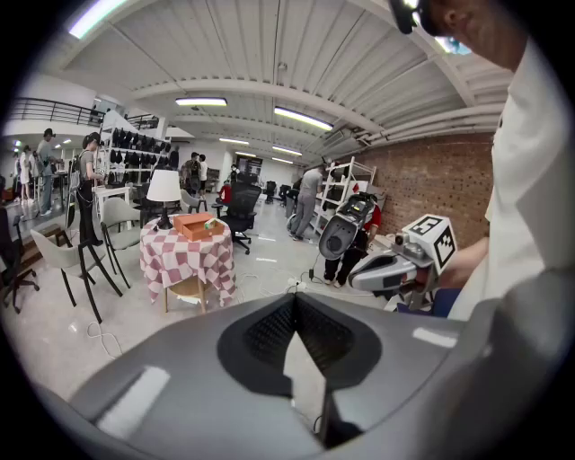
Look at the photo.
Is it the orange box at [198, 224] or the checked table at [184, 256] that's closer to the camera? The checked table.
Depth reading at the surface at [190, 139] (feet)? Estimated at 13.8 feet.
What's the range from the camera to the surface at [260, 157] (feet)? Approximately 15.9 feet.
